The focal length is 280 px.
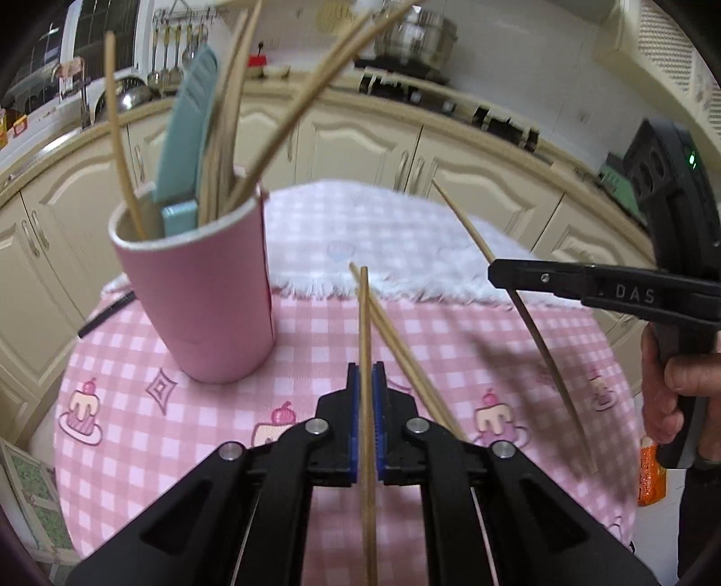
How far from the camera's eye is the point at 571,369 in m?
0.212

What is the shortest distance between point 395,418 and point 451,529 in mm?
46

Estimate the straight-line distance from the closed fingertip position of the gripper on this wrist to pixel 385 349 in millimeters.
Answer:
70

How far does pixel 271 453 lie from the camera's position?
68 mm

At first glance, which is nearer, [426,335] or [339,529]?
[339,529]

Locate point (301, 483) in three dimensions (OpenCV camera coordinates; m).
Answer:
(-0.016, 0.046, 0.058)

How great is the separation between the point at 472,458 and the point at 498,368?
155mm

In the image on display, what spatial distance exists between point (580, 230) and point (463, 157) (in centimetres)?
37.2

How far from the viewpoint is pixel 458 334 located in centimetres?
22.0

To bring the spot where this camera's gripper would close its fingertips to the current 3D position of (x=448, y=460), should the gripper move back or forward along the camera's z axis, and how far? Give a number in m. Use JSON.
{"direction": "back", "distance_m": 0.066}

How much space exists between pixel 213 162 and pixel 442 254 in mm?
236

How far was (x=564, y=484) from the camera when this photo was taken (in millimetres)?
135

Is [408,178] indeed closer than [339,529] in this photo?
No

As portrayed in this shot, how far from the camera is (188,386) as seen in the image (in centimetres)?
15.0

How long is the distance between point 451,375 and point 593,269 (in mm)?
126

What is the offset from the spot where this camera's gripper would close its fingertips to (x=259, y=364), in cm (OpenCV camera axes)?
(-6.8, 0.6, 4.0)

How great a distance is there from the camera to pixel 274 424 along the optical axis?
148mm

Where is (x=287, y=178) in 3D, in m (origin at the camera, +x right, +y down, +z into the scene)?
(-0.279, -0.455, 0.929)

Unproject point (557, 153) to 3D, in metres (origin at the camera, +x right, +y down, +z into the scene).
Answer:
(0.818, -0.627, 0.831)

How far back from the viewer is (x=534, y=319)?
250 millimetres

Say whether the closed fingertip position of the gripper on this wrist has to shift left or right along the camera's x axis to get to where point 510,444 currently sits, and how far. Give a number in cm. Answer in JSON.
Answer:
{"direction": "right", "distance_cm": 4.4}

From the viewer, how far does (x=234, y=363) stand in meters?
0.150

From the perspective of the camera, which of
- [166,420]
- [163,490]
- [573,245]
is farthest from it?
[573,245]

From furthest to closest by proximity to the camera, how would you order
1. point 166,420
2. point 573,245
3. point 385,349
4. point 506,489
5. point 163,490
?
point 573,245
point 385,349
point 166,420
point 163,490
point 506,489

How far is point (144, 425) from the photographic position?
12.3 centimetres

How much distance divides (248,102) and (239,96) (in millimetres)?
971

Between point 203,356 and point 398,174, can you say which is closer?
point 203,356
